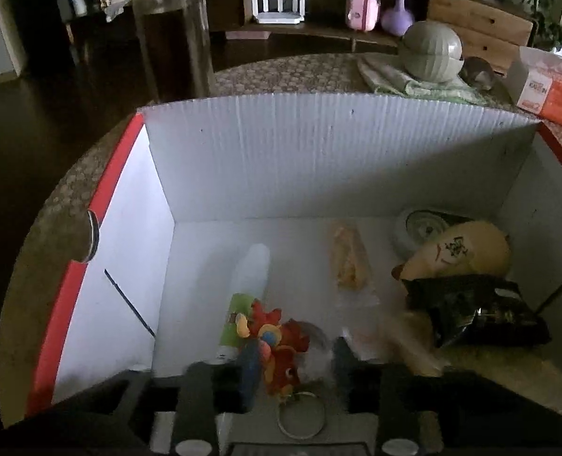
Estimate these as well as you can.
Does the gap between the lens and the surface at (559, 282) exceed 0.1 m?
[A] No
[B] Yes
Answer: [B] Yes
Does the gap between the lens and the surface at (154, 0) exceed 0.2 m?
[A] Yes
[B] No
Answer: [A] Yes
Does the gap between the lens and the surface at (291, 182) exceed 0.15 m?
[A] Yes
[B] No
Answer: [A] Yes
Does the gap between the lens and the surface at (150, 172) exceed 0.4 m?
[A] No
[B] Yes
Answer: [A] No
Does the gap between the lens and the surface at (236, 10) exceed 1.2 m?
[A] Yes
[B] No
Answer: [A] Yes
